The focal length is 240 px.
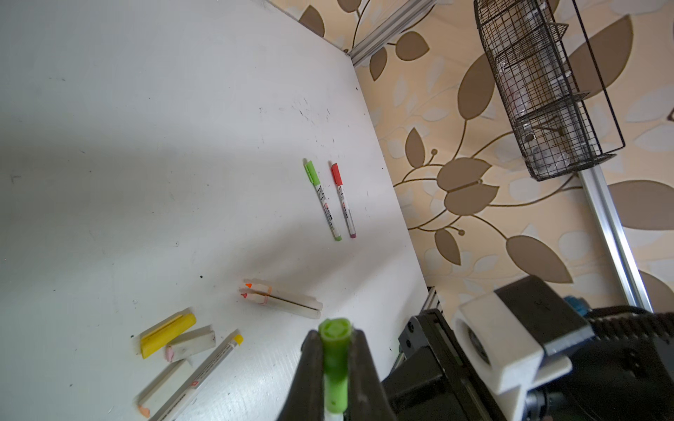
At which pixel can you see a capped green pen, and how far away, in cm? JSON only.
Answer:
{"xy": [323, 200], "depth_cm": 41.4}

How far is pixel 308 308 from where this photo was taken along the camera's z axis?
0.317 meters

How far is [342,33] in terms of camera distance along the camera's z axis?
2.136 feet

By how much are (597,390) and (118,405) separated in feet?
1.074

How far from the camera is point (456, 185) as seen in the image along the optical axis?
0.665 meters

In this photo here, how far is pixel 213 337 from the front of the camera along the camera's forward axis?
8.81 inches

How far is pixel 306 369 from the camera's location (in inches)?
2.80

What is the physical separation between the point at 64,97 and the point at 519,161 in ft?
2.550

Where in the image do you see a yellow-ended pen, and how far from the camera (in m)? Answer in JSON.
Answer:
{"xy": [204, 375], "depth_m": 0.212}

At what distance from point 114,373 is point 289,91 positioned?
417 millimetres

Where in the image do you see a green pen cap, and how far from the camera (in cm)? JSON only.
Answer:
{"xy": [334, 350], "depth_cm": 8.6}

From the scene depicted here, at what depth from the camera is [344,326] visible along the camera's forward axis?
0.090m

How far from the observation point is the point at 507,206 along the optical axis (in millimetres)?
606

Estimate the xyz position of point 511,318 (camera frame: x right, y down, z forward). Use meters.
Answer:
(0.081, 0.047, 0.109)

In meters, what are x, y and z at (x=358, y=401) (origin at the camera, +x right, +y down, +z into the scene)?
(0.006, 0.047, 0.061)

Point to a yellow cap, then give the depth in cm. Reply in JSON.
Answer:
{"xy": [166, 333], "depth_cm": 19.8}

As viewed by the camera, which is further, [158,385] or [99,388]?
[158,385]

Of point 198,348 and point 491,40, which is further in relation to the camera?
point 491,40

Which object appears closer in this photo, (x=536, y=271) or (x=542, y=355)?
(x=542, y=355)

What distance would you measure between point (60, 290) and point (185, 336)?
0.093 meters

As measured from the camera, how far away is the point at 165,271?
0.216 m
